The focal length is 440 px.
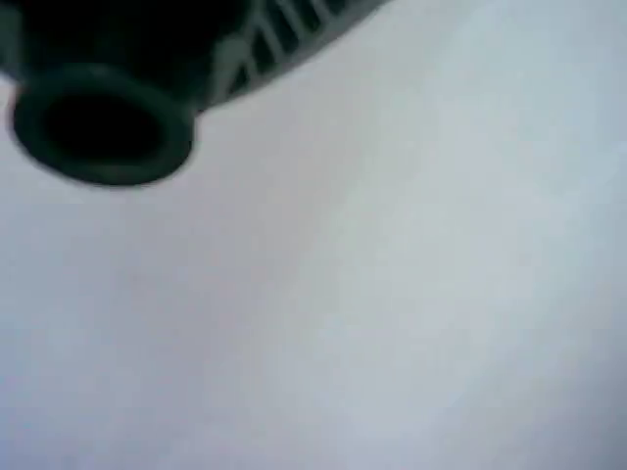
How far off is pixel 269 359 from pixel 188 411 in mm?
49

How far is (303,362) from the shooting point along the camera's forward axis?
0.23 m

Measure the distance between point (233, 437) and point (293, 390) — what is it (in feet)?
0.12

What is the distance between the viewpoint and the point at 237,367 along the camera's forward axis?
232mm

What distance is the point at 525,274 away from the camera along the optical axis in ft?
0.73

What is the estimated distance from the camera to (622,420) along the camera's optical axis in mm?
208

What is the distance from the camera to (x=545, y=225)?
224mm

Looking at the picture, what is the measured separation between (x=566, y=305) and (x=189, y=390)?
0.19 metres

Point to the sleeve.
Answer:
(99, 137)

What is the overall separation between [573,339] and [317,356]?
0.410 ft

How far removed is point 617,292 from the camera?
22.0 centimetres

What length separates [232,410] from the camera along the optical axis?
0.750ft

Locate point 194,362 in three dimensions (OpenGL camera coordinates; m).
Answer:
(-0.059, -0.070, -0.233)

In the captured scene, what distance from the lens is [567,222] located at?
0.732ft

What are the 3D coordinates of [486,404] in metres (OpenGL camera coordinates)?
(0.086, -0.085, -0.215)
